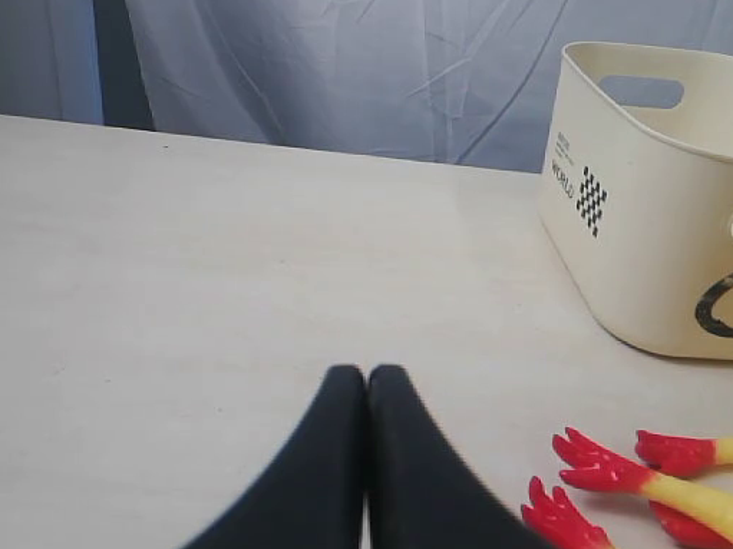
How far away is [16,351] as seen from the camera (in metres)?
0.41

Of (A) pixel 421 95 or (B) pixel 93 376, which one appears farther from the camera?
(A) pixel 421 95

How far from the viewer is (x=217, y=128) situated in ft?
3.16

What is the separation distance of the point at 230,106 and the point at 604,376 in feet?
2.14

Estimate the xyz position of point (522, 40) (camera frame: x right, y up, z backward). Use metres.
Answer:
(0.172, 0.257, -0.764)

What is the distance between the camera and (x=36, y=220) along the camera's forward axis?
525mm

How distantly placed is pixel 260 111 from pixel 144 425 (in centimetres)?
61.7

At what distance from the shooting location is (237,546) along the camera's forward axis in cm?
6.9

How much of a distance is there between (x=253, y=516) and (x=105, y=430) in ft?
1.04

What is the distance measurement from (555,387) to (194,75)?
0.68m

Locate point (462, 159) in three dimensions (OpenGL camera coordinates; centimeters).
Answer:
(11.7, 13.9, -85.1)

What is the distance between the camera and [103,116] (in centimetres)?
101.5

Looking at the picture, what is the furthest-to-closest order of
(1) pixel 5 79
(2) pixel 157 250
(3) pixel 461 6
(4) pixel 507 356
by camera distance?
(1) pixel 5 79 > (3) pixel 461 6 > (2) pixel 157 250 > (4) pixel 507 356

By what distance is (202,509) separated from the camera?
1.089 feet

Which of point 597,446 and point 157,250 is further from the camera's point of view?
point 157,250

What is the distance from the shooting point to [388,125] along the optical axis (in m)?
0.84

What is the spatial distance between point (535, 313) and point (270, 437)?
0.704 ft

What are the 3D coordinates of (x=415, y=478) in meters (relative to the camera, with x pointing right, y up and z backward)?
(0.006, -0.023, -0.083)

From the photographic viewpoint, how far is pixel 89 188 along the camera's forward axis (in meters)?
0.57

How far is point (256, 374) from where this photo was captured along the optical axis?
410 millimetres

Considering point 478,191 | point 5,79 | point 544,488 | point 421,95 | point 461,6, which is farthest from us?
point 5,79

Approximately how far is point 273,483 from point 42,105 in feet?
3.67
